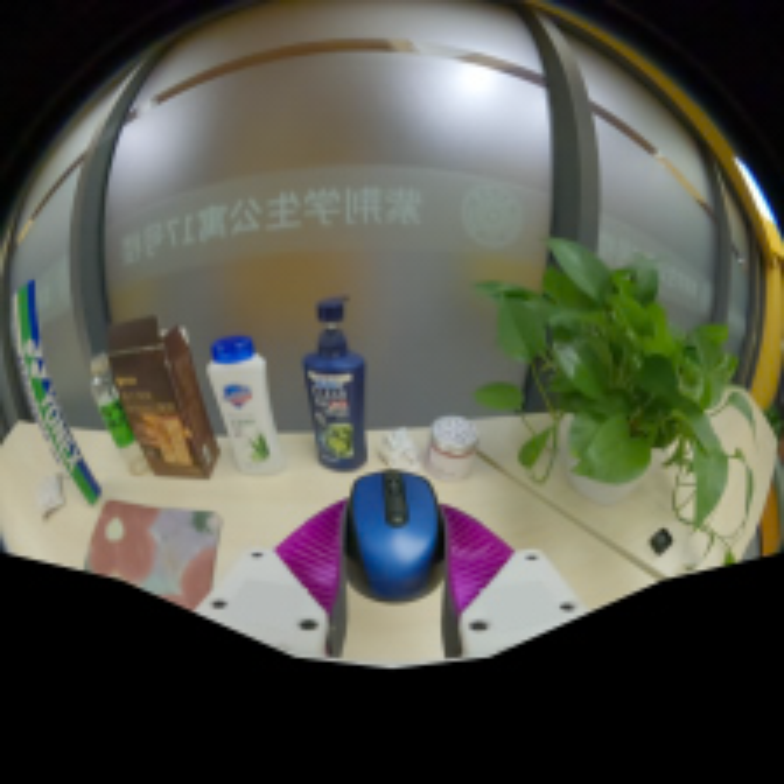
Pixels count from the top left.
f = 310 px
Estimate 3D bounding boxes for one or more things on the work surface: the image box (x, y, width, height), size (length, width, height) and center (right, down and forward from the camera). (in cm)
crumpled white tissue: [378, 427, 42, 45], [5.3, 4.9, 3.5], [1.2, 9.3, 45.1] cm

